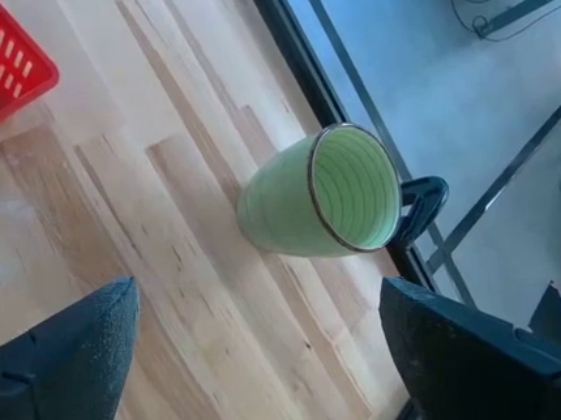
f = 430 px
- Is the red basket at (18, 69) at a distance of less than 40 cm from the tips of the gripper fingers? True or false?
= True
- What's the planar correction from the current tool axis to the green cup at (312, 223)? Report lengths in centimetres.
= 4.4 to the right; 3.8 down
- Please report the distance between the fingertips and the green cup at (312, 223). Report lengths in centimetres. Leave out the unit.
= 16.0
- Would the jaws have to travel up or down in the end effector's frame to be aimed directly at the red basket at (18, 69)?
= up
